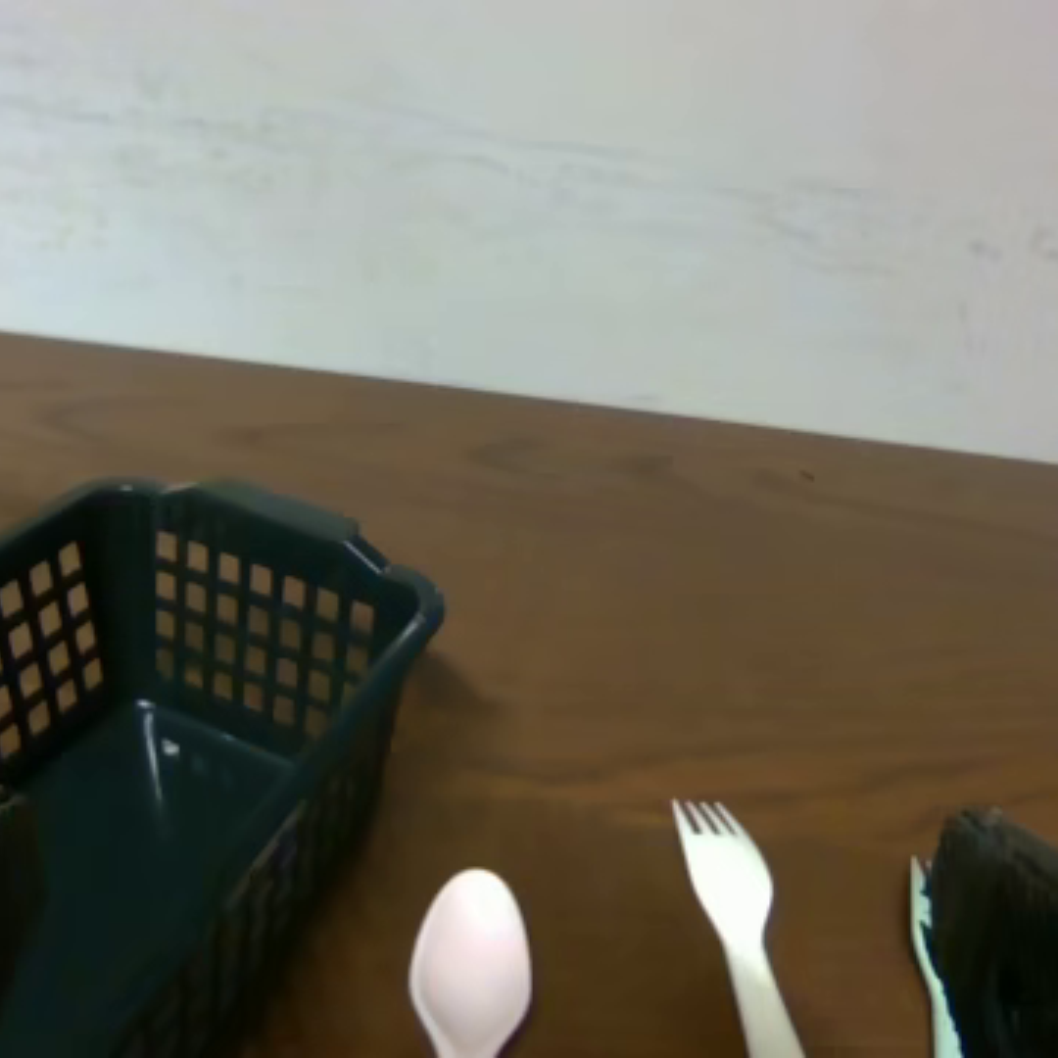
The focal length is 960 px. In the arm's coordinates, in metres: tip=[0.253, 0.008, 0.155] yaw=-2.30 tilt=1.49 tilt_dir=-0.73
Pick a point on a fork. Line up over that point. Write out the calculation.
Fork: at (733, 880)
Where the gripper would land: below the picture
Gap right in the picture ≈ 0.090 m
Gap up in the picture ≈ 0.142 m
Picture right, in the arm's axes = (cos(yaw), sin(yaw)) = (cos(-2.30), sin(-2.30)) = (-0.666, -0.746)
Picture up, in the arm's axes = (-sin(yaw), cos(yaw)) = (0.746, -0.666)
Move = gap right × picture right + gap up × picture up = 0.090 × (-0.666, -0.746) + 0.142 × (0.746, -0.666) = (0.046, -0.162) m
Goal = tip + move = (0.253, 0.008) + (0.046, -0.162) = (0.299, -0.154) m
Length of the move = √(0.046² + (-0.162)²) = 0.168 m
Already lined up (within 0.02 m)? 0.168 ≥ 0.02, so no
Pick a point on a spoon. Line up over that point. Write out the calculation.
Spoon: at (471, 962)
Where the gripper would land: below the picture
Gap right in the picture ≈ 0.007 m
Gap up in the picture ≈ 0.104 m
Picture right, in the arm's axes = (cos(yaw), sin(yaw)) = (cos(-2.30), sin(-2.30)) = (-0.666, -0.746)
Picture up, in the arm's axes = (-sin(yaw), cos(yaw)) = (0.746, -0.666)
Move = gap right × picture right + gap up × picture up = 0.007 × (-0.666, -0.746) + 0.104 × (0.746, -0.666) = (0.073, -0.074) m
Goal = tip + move = (0.253, 0.008) + (0.073, -0.074) = (0.326, -0.066) m
Length of the move = √(0.073² + (-0.074)²) = 0.104 m
Already lined up (within 0.02 m)? 0.104 ≥ 0.02, so no
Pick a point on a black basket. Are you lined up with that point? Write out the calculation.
Black basket: at (280, 601)
Where the gripper would land: below the picture
Gap right in the picture ≈ -0.058 m
Gap up in the picture ≈ 0.186 m
Picture right, in the arm's axes = (cos(yaw), sin(yaw)) = (cos(-2.30), sin(-2.30)) = (-0.666, -0.746)
Picture up, in the arm's axes = (-sin(yaw), cos(yaw)) = (0.746, -0.666)
Move = gap right × picture right + gap up × picture up = -0.058 × (-0.666, -0.746) + 0.186 × (0.746, -0.666) = (0.177, -0.081) m
Goal = tip + move = (0.253, 0.008) + (0.177, -0.081) = (0.430, -0.073) m
Length of the move = √(0.177² + (-0.081)²) = 0.195 m
Lined up (within 0.02 m)? 0.195 ≥ 0.02, so no
